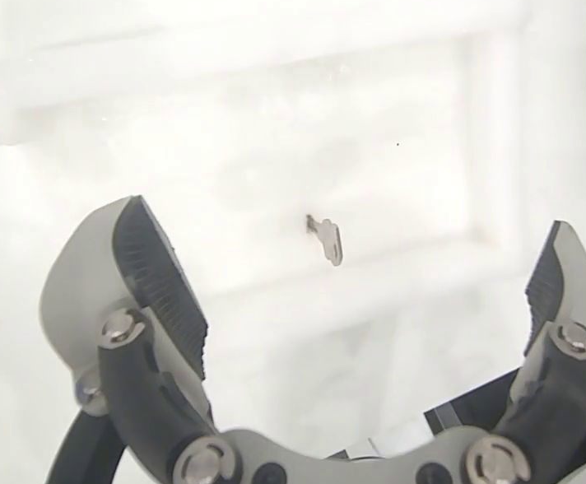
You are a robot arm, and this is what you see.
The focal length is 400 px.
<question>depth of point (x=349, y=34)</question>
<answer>17.5 cm.</answer>
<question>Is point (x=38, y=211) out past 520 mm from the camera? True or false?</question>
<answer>False.</answer>
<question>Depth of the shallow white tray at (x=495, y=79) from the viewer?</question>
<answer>17.9 cm.</answer>
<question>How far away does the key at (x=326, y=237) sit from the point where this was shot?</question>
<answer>23.3 cm.</answer>
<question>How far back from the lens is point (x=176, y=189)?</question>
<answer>21.9 cm.</answer>
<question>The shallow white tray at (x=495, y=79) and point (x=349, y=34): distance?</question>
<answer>7.7 cm.</answer>
